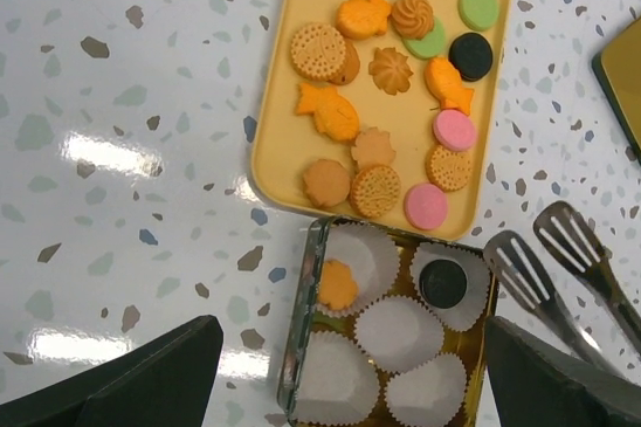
If you stood in front of the camera, facing it, which way, left or right, would you turn your head to look straight at the pink cookie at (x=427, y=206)?
Answer: Left.
A gripper heading camera-left to come level with the pink cookie halts here. Which error is this, stopped short or overshot?
Answer: Overshot.
